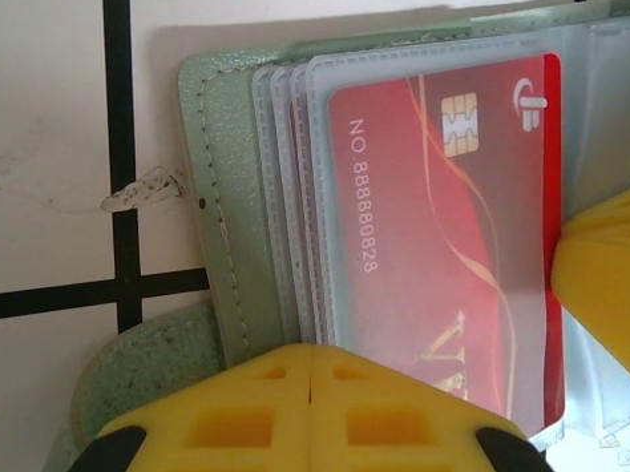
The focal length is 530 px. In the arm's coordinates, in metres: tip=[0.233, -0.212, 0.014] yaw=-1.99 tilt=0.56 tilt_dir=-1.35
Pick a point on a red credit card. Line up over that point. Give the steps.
Red credit card: at (452, 229)
Spot straight below the gripper: (295, 354)
Offset right in the picture ≈ 0.028 m
Offset up in the picture ≈ 0.022 m
Picture right, in the arm's axes = (cos(yaw), sin(yaw)) = (cos(-1.99), sin(-1.99)) = (-0.407, -0.913)
Picture up, in the arm's axes = (-sin(yaw), cos(yaw)) = (0.913, -0.407)
Move = offset right × picture right + offset up × picture up = 0.028 × (-0.407, -0.913) + 0.022 × (0.913, -0.407) = (0.009, -0.035) m
Goal = tip + move = (0.233, -0.212) + (0.009, -0.035) = (0.242, -0.247) m
Length of the move = √(0.009² + (-0.035)²) = 0.036 m
Lined up to begin with (within 0.02 m)? 0.036 ≥ 0.02, so no
